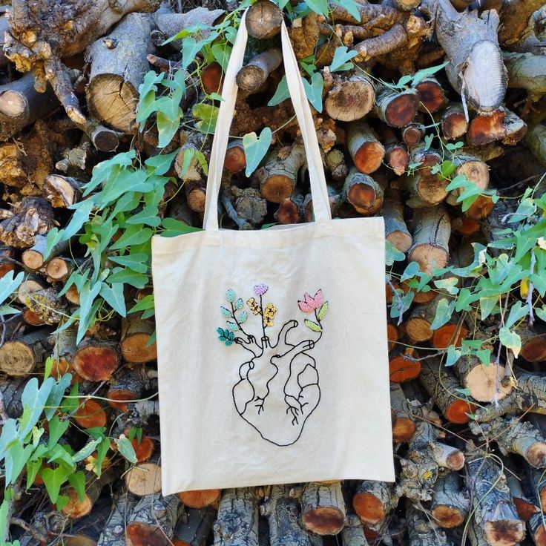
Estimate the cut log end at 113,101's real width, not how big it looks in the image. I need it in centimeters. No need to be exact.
Roughly 8 cm
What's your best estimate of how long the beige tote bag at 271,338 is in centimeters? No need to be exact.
Roughly 72 cm
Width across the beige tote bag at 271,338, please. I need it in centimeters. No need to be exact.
Roughly 36 cm
